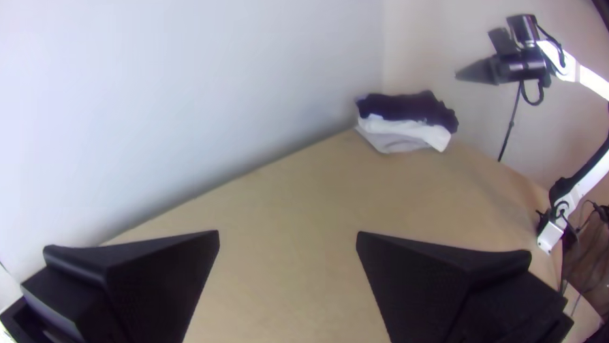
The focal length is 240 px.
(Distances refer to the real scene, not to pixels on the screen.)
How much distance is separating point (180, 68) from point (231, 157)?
32.7 cm

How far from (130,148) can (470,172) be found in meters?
0.923

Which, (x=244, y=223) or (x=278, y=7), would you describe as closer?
(x=244, y=223)

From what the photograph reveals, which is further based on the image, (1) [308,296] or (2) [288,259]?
(2) [288,259]

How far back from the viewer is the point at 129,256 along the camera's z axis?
0.048m

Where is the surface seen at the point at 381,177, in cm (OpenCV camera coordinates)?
(18.2, 1.4, 53.2)

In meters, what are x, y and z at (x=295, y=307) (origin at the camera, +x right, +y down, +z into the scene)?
(-0.009, 0.186, 0.283)

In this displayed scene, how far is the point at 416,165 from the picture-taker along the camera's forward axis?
1.879ft

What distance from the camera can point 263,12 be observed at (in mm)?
577

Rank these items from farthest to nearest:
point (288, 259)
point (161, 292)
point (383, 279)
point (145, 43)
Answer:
point (145, 43)
point (288, 259)
point (383, 279)
point (161, 292)

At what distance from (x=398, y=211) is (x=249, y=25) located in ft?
2.026

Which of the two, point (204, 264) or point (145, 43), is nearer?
point (204, 264)

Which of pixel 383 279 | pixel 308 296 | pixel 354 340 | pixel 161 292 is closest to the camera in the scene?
pixel 161 292

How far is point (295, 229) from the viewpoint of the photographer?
0.407m

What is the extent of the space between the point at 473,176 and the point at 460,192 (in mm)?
108

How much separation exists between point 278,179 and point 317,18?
23.28 inches

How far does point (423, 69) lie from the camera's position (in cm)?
126.0

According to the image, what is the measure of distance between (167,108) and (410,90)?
1298 millimetres

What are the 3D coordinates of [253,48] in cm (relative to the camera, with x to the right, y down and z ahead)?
(-14.5, -36.4, 61.2)

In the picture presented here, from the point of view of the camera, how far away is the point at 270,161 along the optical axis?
0.844 metres

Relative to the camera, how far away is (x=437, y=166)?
22.40 inches

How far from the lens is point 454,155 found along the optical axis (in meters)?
0.613

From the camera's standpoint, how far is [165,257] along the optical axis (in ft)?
0.200
